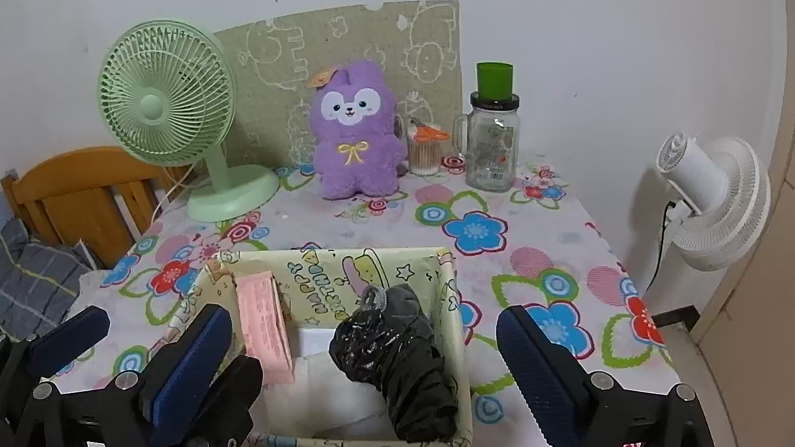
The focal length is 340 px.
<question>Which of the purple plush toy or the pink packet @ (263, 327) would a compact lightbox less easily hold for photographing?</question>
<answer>The purple plush toy</answer>
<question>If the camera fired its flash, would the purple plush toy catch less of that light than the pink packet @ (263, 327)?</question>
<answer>Yes</answer>
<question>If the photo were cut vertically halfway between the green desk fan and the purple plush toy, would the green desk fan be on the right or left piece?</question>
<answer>Left</answer>
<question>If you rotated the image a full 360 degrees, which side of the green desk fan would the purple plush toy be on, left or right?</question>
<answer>Right</answer>
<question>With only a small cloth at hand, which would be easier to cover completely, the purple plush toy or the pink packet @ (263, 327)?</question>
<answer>The pink packet</answer>
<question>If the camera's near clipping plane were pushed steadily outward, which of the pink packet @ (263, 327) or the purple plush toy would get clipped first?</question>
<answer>The pink packet</answer>
